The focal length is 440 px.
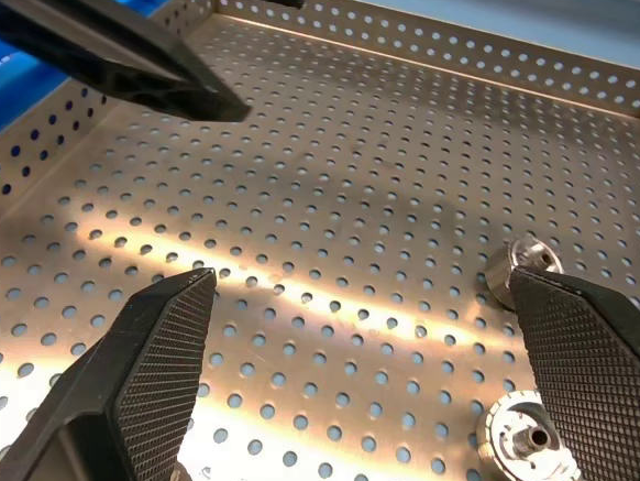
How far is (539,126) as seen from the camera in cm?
39.4

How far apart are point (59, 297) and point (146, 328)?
189mm

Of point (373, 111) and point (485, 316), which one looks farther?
point (373, 111)

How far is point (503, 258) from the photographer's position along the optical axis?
259 mm

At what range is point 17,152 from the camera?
24.4 centimetres

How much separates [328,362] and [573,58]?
1.245 ft

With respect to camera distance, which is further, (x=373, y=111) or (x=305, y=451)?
(x=373, y=111)

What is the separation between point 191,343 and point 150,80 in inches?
3.35

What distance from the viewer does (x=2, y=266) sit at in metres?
0.23

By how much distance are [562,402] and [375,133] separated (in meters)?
0.29

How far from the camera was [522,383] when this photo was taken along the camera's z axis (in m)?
0.23

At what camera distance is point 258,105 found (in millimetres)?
348

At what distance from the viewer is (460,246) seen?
0.946 ft

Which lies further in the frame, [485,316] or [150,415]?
[485,316]

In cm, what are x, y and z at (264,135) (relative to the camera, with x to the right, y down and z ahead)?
(-4.2, -7.9, 32.5)

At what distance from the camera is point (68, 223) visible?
0.822ft

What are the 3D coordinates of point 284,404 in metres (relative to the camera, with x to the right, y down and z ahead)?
(-0.017, 0.078, 0.208)

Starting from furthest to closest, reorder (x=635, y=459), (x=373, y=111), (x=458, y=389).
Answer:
(x=373, y=111)
(x=458, y=389)
(x=635, y=459)

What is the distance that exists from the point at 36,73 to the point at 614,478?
12.03 inches

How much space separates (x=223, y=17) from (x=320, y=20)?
0.321 ft

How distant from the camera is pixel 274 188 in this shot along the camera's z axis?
292 mm

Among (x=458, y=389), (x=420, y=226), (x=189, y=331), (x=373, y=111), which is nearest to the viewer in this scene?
(x=189, y=331)

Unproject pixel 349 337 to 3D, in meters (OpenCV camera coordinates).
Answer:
(0.015, 0.051, 0.234)
